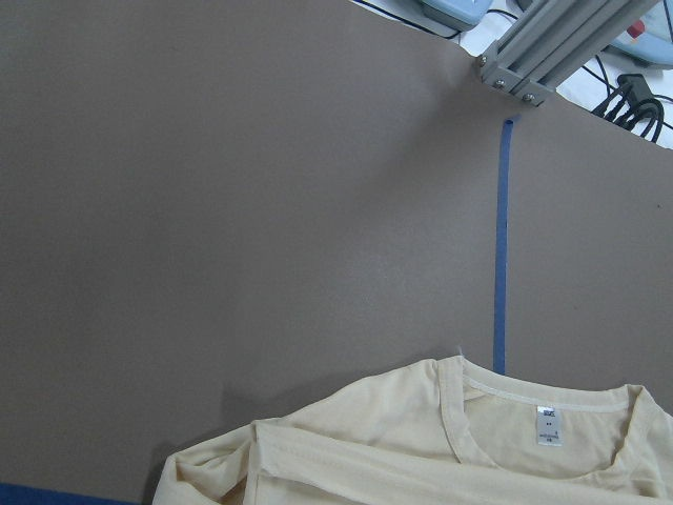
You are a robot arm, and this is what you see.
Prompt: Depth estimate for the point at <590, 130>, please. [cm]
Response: About 48.1 cm.

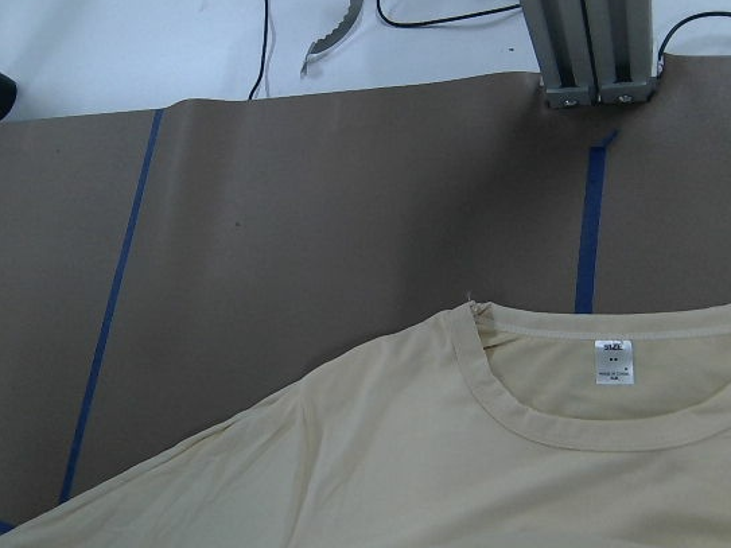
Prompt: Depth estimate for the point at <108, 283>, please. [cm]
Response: About 56.0 cm.

